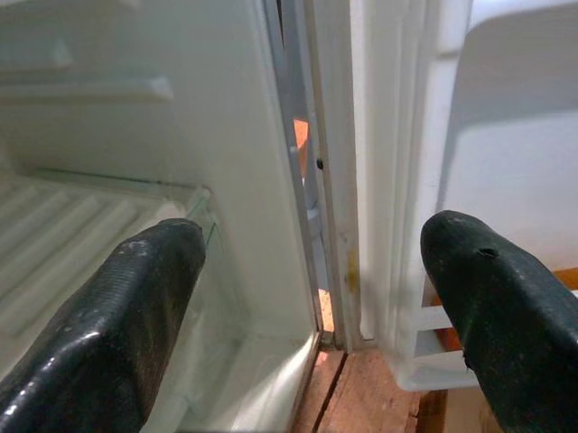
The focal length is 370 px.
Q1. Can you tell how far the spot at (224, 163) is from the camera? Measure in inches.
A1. It's about 12.6 in away.

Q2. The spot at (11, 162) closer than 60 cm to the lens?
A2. Yep.

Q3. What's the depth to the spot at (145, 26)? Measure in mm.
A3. 254 mm or so.

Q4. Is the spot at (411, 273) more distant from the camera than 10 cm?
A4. Yep.

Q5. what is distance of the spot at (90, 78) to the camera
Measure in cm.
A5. 30.0 cm, roughly.

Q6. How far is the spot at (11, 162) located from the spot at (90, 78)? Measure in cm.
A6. Approximately 19.6 cm.

